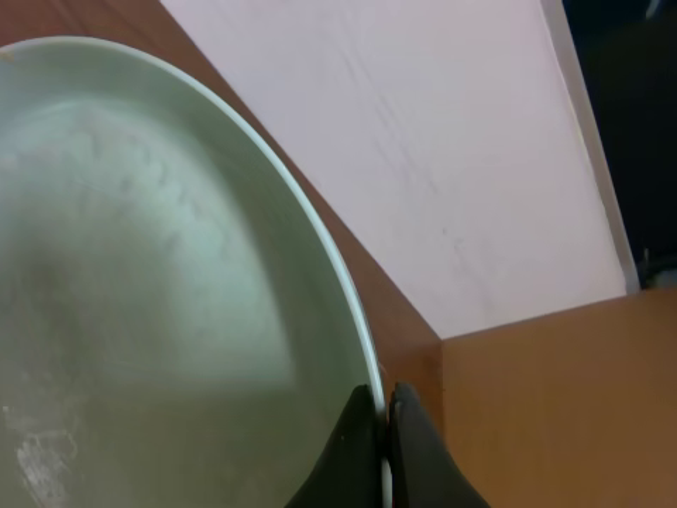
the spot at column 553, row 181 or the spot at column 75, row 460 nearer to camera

The spot at column 75, row 460

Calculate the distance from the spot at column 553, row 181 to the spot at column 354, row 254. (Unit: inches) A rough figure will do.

12 inches

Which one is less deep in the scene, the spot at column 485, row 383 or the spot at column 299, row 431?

The spot at column 299, row 431

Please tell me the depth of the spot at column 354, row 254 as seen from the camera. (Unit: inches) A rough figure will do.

29 inches

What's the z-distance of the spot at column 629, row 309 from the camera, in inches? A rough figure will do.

30 inches

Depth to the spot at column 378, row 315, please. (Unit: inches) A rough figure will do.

29 inches

